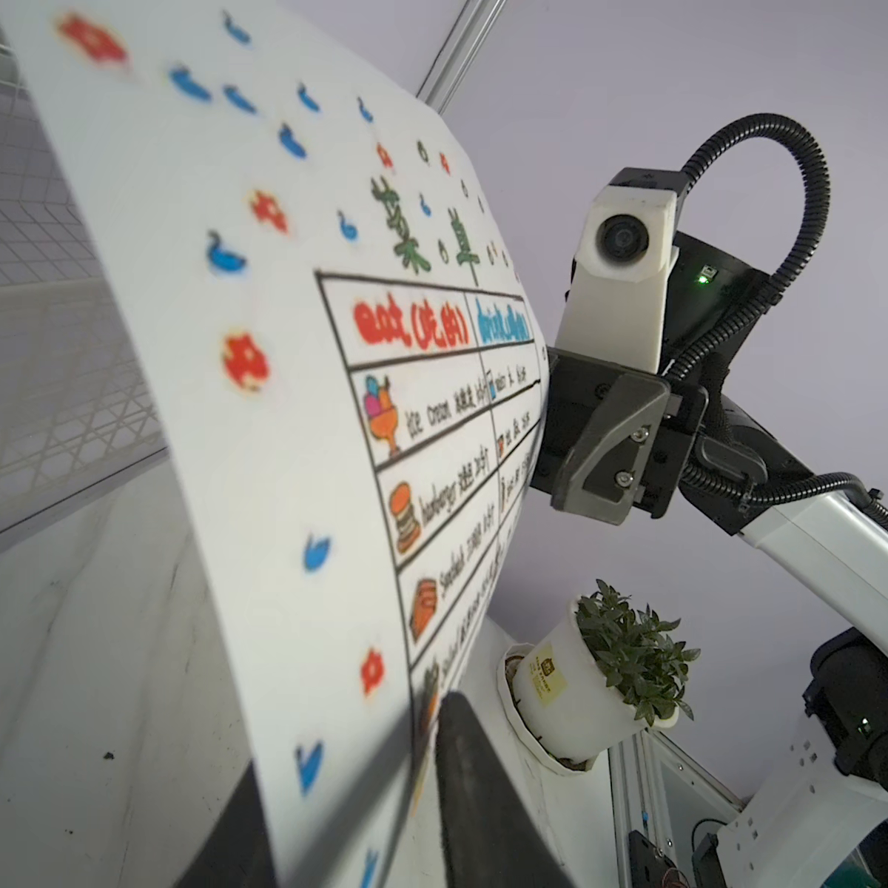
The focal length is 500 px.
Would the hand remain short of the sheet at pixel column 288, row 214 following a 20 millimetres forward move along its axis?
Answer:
no
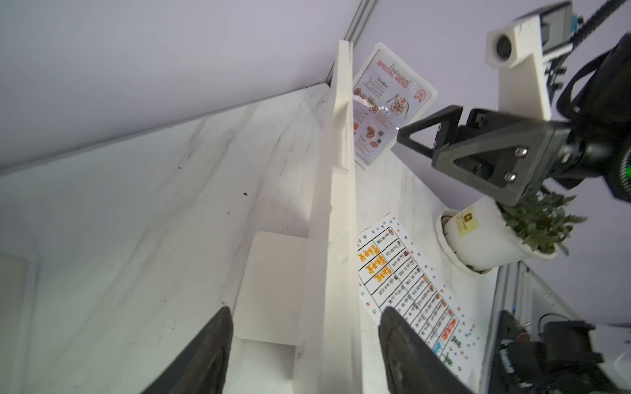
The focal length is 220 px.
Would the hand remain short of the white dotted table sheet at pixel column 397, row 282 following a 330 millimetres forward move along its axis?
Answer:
no
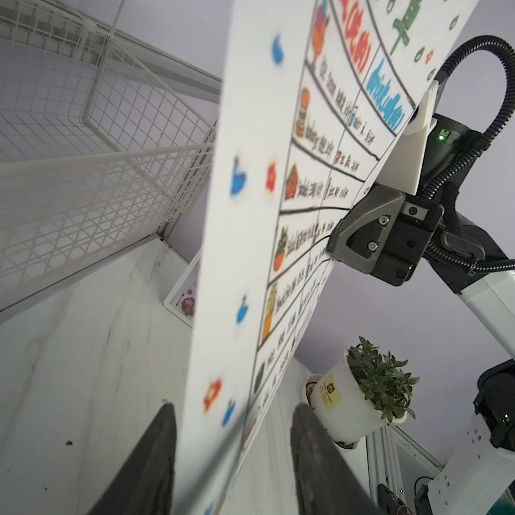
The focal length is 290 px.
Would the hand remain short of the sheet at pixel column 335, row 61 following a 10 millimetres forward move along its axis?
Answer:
yes
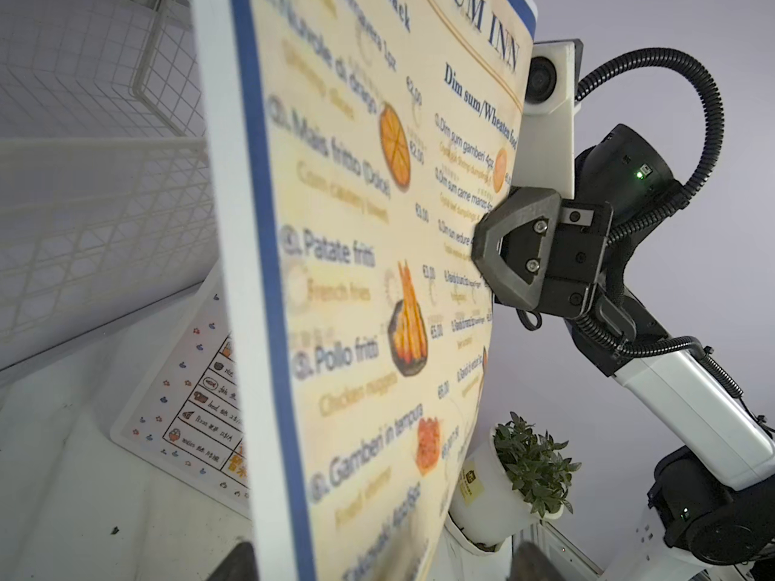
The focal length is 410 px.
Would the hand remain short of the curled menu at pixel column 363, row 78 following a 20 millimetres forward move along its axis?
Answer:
yes
